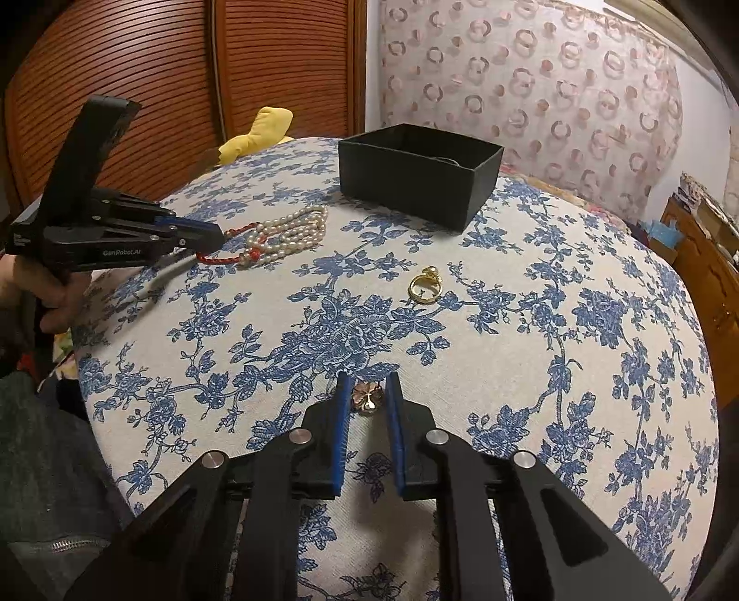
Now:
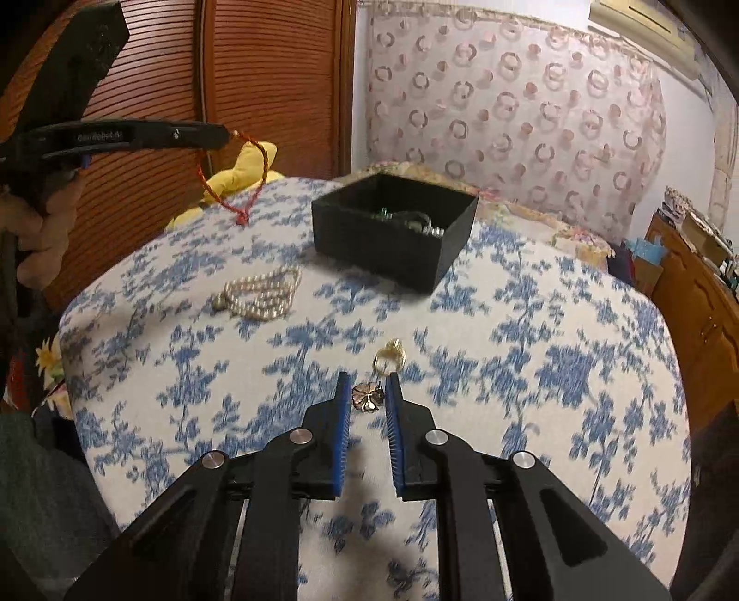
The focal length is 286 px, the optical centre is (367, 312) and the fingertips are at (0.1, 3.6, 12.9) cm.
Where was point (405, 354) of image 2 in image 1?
[442, 283]
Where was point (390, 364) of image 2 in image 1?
[426, 291]
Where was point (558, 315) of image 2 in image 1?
[587, 263]
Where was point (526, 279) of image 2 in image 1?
[553, 228]
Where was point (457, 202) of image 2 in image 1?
[484, 149]
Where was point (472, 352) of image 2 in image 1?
[509, 286]
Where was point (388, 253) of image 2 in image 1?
[419, 190]
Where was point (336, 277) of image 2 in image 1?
[364, 215]
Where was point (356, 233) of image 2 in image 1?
[386, 170]
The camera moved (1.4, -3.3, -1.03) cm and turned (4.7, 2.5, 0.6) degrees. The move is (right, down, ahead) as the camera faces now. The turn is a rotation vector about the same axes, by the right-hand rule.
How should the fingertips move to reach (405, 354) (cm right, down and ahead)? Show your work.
Match in image 1: (442, 283)
Lens distortion: small
Without the rotation = (442, 283) rotated by (-4.7, -2.5, -0.6) degrees = (428, 306)
Disparity in y = 306 − 354 = -48 px
Pixels from centre = 306 − 312 = -6 px
Depth = (focal length × move down − pixels from centre × move ahead) ÷ disparity = (286 × (-3.3) − (-6) × (-1.03)) ÷ (-48) = (-943.8 − 6.18) ÷ (-48) = -949.98 ÷ (-48) = 19.8 cm
Right of the camera = (x − centre x) × depth ÷ focal length = (405 − 367) × 19.8 ÷ 286 = 2.6 cm
Down from the camera = (y − centre y) × depth ÷ focal length = (354 − 312) × 19.8 ÷ 286 = 2.9 cm
Offset = (right, down, depth) − fingertips = (2.6, 2.9, 19.8) − (0.1, 3.6, 12.9) = (2.5, -0.7, 6.9) cm
Is that point where the fingertips would close? no
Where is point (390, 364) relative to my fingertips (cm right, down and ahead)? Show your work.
Match in image 1: (426, 291)
Lens distortion: small
Without the rotation = (426, 291) rotated by (-4.7, -2.5, -0.6) degrees = (413, 314)
Disparity in y = 314 − 364 = -50 px
Pixels from centre = 314 − 312 = 2 px
Depth = (focal length × move down − pixels from centre × move ahead) ÷ disparity = (286 × (-3.3) − 2 × (-1.03)) ÷ (-50) = (-943.8 − (-2.06)) ÷ (-50) = -941.74 ÷ (-50) = 18.8 cm
Right of the camera = (x − centre x) × depth ÷ focal length = (390 − 367) × 18.8 ÷ 286 = 1.5 cm
Down from the camera = (y − centre y) × depth ÷ focal length = (364 − 312) × 18.8 ÷ 286 = 3.4 cm
Offset = (right, down, depth) − fingertips = (1.5, 3.4, 18.8) − (0.1, 3.6, 12.9) = (1.4, -0.2, 5.9) cm
Is that point where the fingertips would close? no
